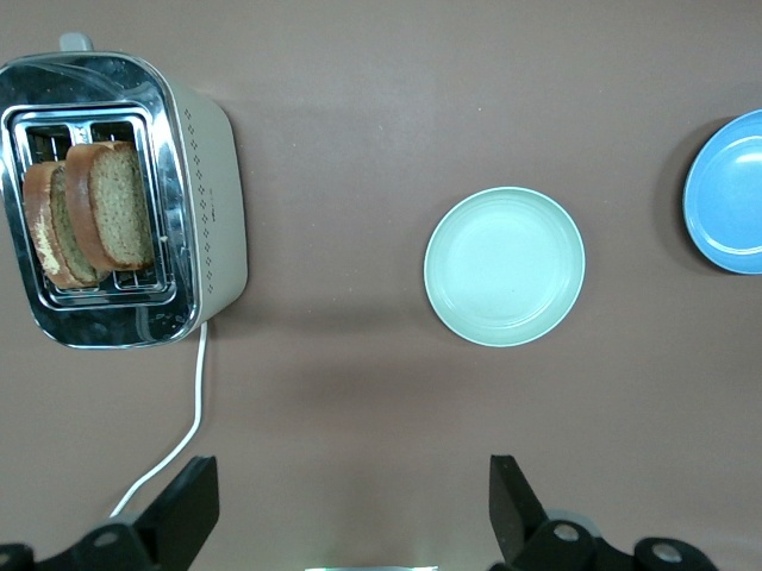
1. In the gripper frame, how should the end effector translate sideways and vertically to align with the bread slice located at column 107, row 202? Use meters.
0.211 m left, 0.114 m up.
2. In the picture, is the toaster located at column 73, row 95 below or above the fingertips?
Above.
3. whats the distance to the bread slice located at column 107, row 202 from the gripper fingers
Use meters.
0.319 m.
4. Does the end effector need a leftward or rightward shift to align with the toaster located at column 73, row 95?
Left.
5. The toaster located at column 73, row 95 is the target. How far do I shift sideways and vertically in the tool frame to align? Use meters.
0.241 m left, 0.201 m up.
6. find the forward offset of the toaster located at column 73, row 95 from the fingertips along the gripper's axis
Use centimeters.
22.2 cm.
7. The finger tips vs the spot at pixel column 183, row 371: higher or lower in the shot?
Lower.
